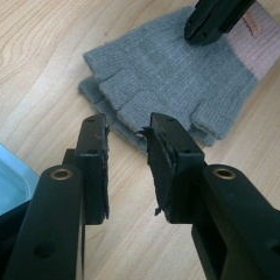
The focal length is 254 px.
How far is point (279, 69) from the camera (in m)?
0.26
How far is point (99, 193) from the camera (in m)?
0.08
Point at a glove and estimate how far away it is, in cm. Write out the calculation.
Pixel: (173, 75)
Edges: (160, 16), (221, 137)
Span in the image = sqrt((221 - 160)^2 + (137 - 16)^2) = 136 px
Real span: about 10.6 cm
Depth = focal length * real span / span in the image = 254 * 10.6 / 136 = 19.8 cm
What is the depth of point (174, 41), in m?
0.20
